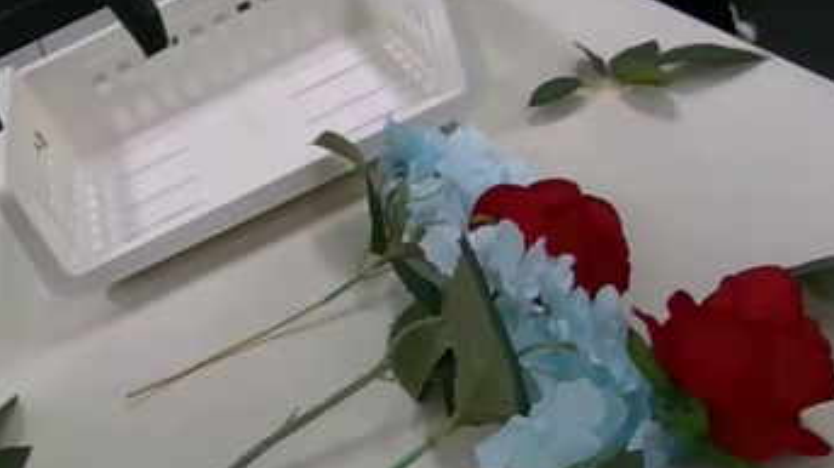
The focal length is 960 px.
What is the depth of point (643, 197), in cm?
59.3
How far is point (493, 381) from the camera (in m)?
0.43
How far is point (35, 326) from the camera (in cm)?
75.1
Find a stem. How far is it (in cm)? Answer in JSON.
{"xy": [292, 425], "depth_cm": 55.3}
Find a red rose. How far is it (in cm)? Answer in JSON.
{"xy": [755, 362], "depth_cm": 38.4}
